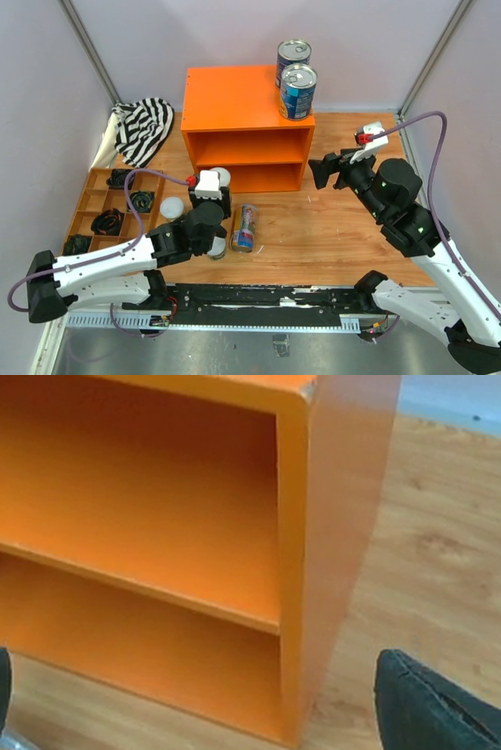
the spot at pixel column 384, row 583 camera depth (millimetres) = 581
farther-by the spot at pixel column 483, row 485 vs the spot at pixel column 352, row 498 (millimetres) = 249
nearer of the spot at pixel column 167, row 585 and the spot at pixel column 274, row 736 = spot at pixel column 167, row 585
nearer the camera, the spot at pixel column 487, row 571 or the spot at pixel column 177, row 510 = spot at pixel column 177, row 510
